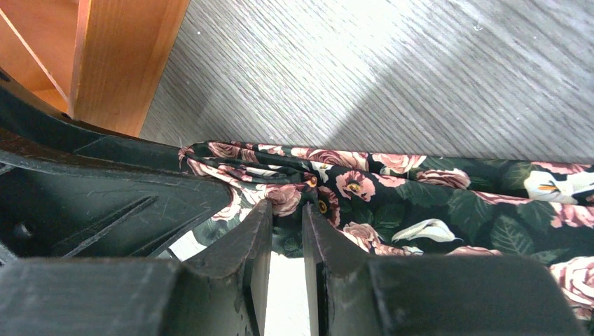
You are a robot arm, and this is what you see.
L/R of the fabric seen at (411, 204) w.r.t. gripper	Right
